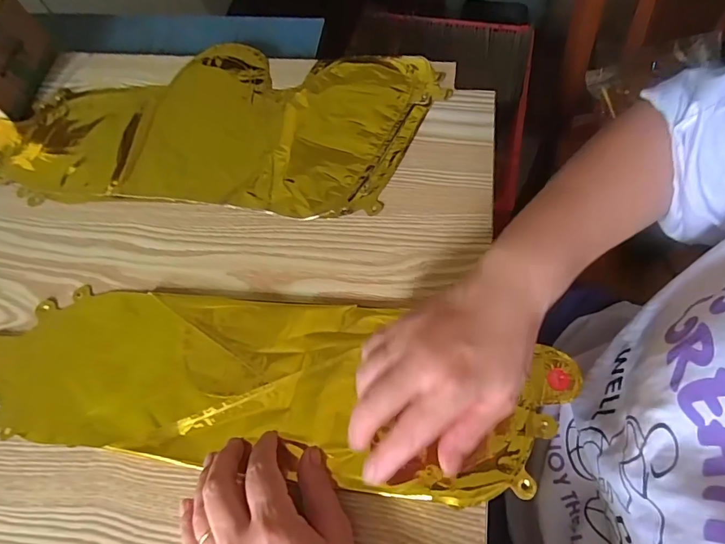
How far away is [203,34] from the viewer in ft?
1.899

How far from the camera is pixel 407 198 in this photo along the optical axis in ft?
1.306

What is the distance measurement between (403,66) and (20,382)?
454mm

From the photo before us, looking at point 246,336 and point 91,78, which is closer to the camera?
point 246,336

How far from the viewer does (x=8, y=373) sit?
14.94 inches

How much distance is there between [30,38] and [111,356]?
397 mm

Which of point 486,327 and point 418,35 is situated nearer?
point 486,327

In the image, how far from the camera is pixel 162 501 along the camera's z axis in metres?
0.318

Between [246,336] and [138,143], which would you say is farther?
[138,143]

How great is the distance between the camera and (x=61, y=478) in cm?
33.6

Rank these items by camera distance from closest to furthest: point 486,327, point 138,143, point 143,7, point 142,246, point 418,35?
point 486,327 < point 142,246 < point 138,143 < point 418,35 < point 143,7

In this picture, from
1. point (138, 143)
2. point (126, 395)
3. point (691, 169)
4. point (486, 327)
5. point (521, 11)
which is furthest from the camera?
point (521, 11)

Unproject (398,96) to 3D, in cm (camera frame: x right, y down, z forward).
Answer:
(3.9, -18.3, 45.4)

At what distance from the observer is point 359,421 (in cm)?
26.1

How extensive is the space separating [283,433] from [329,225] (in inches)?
7.00

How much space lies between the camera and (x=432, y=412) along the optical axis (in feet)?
0.783

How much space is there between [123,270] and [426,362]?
0.300 metres

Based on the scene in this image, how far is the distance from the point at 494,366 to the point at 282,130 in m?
0.325

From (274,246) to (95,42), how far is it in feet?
1.327

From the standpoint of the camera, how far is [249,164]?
44.3cm

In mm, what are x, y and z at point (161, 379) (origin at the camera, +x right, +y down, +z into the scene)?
(-152, 83, 354)

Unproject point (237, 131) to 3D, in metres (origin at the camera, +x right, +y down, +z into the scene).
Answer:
(-0.124, -0.142, 0.458)

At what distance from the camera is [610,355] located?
343 mm
